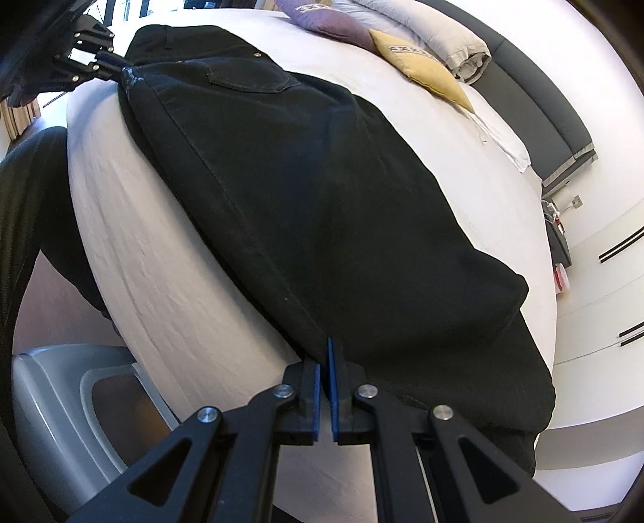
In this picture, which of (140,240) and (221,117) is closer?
(140,240)

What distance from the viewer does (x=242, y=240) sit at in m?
0.117

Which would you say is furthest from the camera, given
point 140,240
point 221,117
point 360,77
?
point 360,77

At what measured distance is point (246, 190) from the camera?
0.411 feet

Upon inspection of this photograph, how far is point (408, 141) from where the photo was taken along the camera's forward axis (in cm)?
29.8

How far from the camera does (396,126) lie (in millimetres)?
307

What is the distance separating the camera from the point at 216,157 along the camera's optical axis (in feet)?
0.407

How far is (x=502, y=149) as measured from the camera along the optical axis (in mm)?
832

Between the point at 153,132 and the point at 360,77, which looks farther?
the point at 360,77

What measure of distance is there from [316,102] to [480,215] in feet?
0.890

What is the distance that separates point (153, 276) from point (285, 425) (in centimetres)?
10.0

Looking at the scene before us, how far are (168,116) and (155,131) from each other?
15 mm

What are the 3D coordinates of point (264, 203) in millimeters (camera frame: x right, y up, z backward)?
(-32, 41, -127)

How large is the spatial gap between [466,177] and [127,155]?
1.470 feet

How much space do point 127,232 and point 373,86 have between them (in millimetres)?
490

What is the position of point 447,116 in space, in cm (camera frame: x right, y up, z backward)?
(35.6, 47.3, -53.1)

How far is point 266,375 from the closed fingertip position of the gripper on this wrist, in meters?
0.035

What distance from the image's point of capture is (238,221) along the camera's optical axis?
118mm

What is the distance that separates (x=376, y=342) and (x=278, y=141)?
142 mm

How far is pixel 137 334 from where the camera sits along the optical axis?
9.8 centimetres

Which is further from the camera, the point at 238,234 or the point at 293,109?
the point at 293,109

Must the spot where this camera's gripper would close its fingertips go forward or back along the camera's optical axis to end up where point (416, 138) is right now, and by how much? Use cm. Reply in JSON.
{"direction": "forward", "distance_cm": 18.7}

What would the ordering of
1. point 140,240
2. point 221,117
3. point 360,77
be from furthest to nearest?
point 360,77, point 221,117, point 140,240

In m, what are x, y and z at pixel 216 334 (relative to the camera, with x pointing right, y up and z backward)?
(-0.053, -0.027, -0.113)

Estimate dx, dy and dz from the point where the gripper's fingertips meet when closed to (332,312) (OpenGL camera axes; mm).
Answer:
(3, 19, -2)

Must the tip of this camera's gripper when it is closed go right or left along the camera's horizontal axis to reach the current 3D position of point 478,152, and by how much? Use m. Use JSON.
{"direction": "right", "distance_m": 0.401}

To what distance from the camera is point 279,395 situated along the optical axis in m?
0.075
